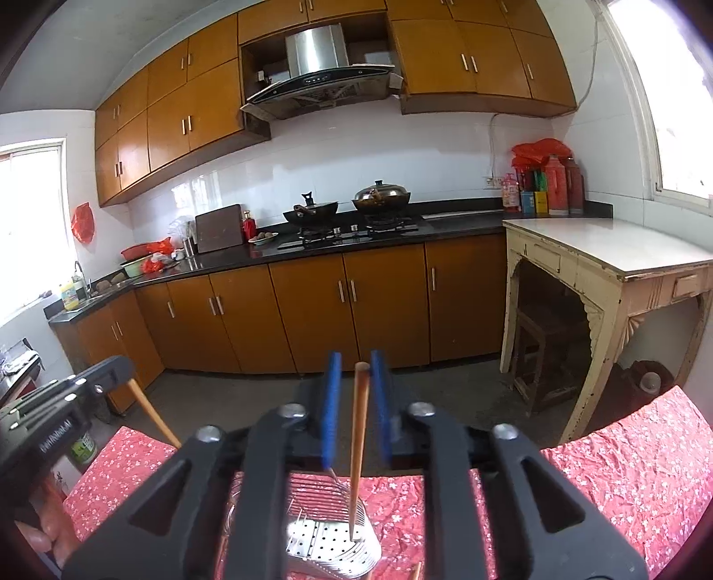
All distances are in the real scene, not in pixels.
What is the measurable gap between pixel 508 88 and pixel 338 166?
117.3cm

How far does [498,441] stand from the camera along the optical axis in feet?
0.20

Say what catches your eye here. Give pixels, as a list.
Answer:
- red flowered tablecloth [624, 460]
- wire utensil holder [332, 533]

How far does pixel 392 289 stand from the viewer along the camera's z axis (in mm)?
1283

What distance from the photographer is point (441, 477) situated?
51mm

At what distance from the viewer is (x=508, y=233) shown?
3.492ft

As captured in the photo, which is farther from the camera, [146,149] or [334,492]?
[146,149]

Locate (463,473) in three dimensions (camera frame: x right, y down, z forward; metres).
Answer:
(0.026, 0.043, 0.051)

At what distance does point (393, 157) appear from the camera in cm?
157.1

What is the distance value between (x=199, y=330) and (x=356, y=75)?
169.0 cm

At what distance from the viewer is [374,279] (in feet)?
4.17

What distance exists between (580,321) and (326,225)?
1316mm

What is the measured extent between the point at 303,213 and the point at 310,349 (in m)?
0.72

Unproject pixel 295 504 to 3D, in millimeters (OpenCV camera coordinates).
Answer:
(-78, 275, 270)

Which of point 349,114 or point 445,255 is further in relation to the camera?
point 349,114

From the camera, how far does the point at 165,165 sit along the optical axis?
1.34 m

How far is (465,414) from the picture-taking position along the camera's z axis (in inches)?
42.78

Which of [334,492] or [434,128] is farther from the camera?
[434,128]
